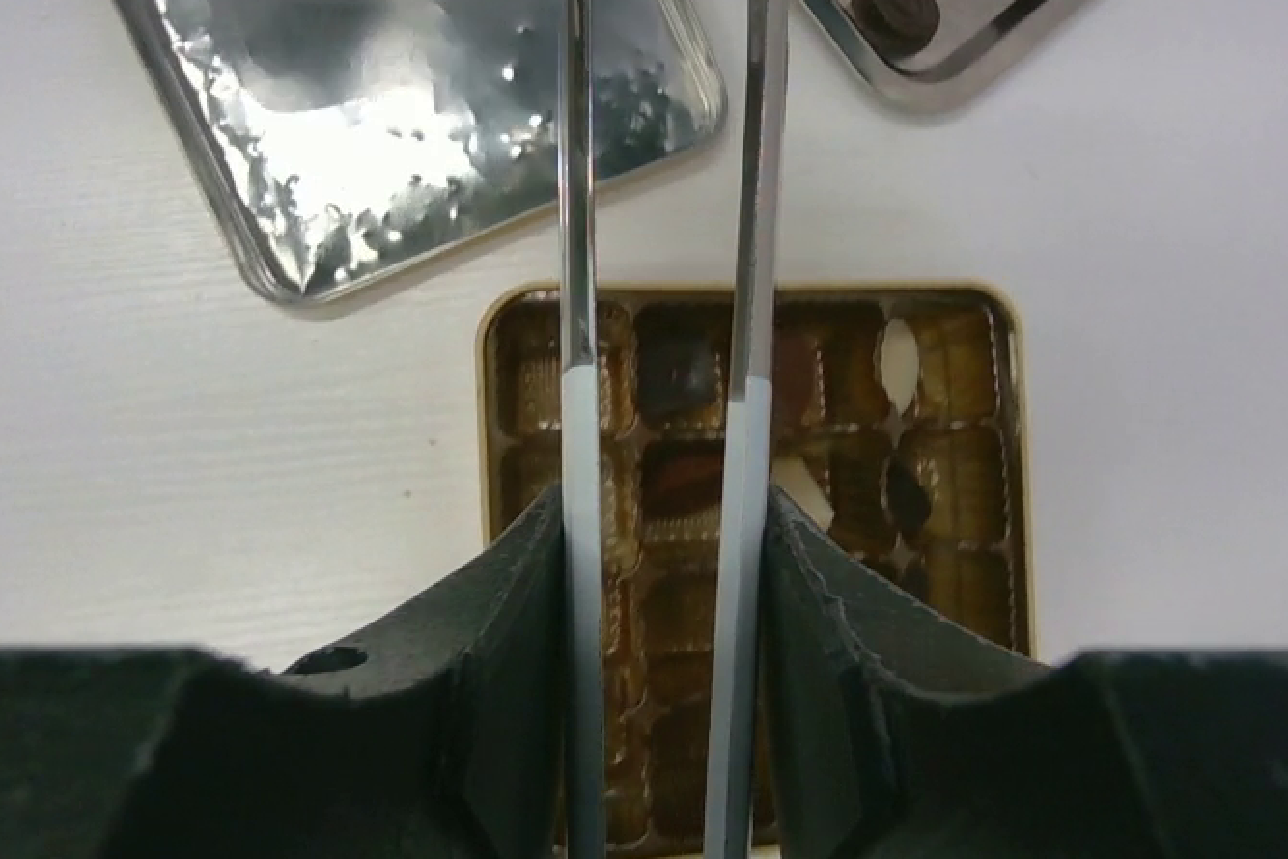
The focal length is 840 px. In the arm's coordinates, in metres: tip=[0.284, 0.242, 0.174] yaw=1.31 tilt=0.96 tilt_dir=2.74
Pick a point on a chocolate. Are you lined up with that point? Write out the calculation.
Chocolate: pixel (891, 6)
Where the gripper would land if it went straight down: (582, 476)
Gap right in the image ≈ 0.118 m
Gap up in the image ≈ 0.183 m
Image right, in the arm's axes = (cos(yaw), sin(yaw)) = (cos(1.31), sin(1.31)) = (0.258, 0.966)
Image up, in the arm's axes = (-sin(yaw), cos(yaw)) = (-0.966, 0.258)
Move = gap right * image right + gap up * image up = 0.118 * (0.258, 0.966) + 0.183 * (-0.966, 0.258) = (-0.146, 0.161) m
Target = tip + move = (0.284, 0.242) + (-0.146, 0.161) = (0.138, 0.403) m
Length of the move = sqrt((-0.146)^2 + 0.161^2) = 0.217 m
Lined up (within 0.02 m)? 0.217 >= 0.02, so no
